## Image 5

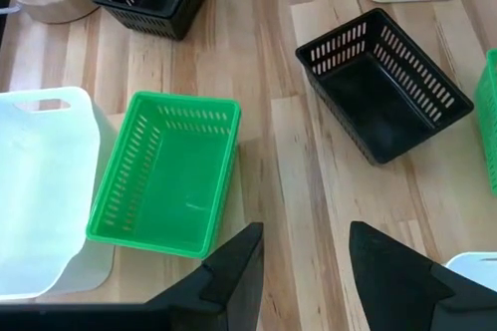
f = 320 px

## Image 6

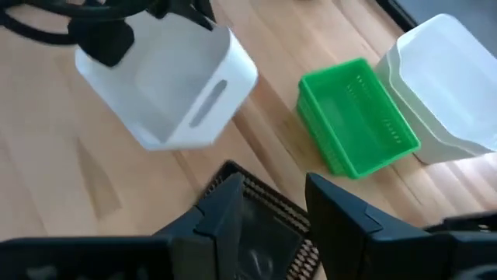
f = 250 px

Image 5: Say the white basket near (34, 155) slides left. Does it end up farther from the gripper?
yes
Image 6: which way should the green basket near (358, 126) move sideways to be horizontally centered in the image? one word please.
left
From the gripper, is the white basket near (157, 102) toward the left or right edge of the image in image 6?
left
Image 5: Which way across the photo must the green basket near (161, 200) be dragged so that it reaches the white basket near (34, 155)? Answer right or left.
left
